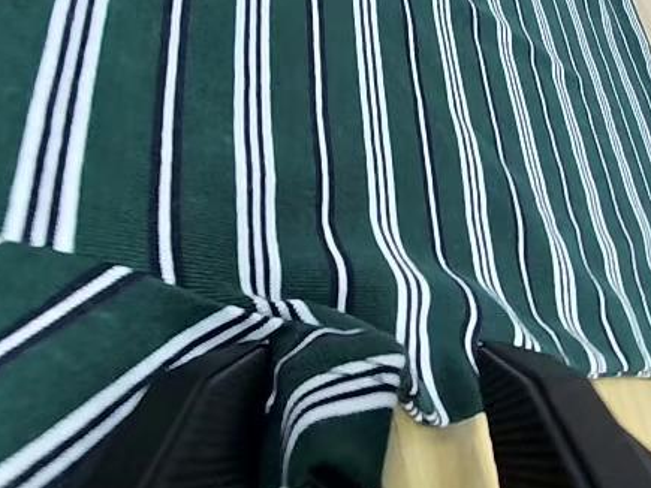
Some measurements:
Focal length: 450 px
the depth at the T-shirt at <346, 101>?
~15.8 cm
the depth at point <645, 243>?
~20.8 cm
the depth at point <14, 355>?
~8.6 cm
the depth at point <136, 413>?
~6.7 cm
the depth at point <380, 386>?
~8.1 cm
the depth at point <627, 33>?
~31.1 cm
